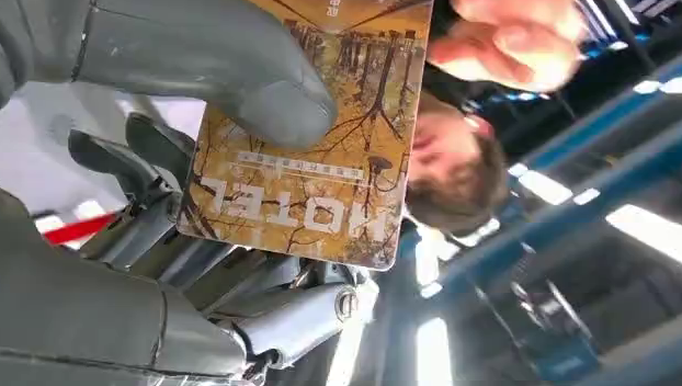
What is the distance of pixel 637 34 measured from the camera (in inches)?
208.83

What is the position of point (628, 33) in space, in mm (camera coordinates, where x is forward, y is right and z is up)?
(5323, 3152, 1757)

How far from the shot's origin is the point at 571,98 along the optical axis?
556.3 centimetres

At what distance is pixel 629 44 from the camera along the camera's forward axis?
5.331 m

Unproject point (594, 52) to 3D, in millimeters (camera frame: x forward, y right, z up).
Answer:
(5427, 2838, 1585)

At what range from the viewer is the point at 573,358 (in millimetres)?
2055

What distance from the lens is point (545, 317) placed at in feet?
7.009

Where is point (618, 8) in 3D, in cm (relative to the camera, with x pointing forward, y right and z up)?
(530.5, 303.8, 203.0)

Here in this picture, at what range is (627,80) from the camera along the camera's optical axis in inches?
212.30

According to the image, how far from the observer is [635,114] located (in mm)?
4895

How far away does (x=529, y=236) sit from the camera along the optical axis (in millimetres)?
3983

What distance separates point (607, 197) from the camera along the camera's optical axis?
379.7 cm
